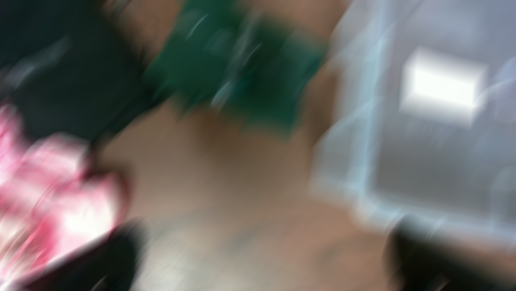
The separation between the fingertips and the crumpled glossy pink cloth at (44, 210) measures 24.0 centimeters.
